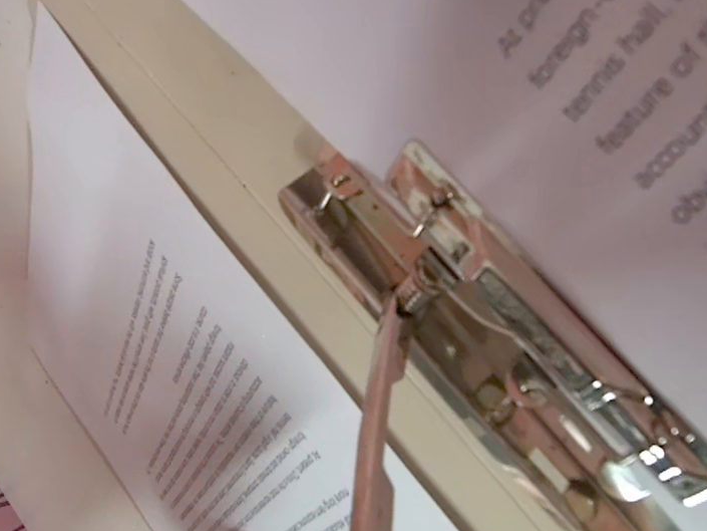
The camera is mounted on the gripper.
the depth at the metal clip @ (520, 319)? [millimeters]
Roughly 122 millimeters from the viewpoint.
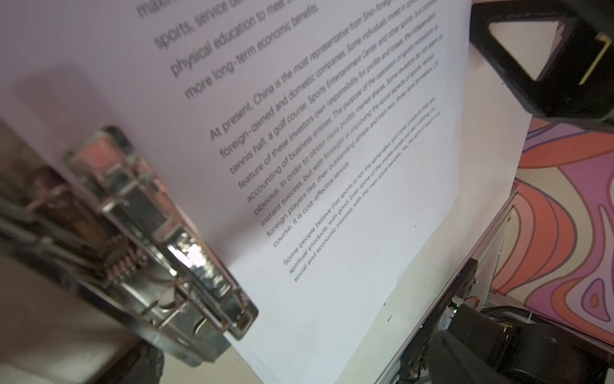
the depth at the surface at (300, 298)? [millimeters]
Roughly 141 millimeters from the viewpoint.
